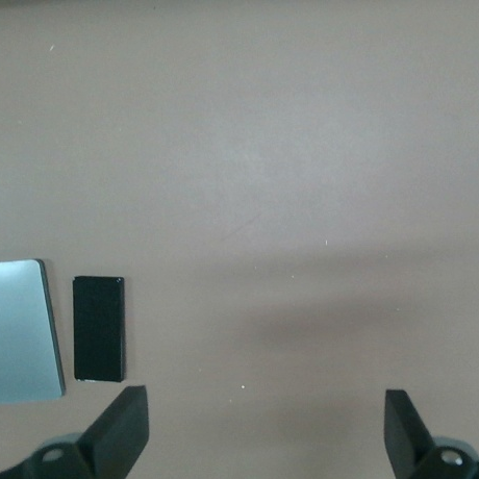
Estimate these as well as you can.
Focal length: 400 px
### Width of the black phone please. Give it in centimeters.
7.6

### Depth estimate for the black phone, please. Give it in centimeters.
58.1

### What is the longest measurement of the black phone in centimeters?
15.8

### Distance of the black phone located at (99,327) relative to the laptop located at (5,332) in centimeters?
13.8

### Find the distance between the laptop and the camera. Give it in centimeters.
58.1

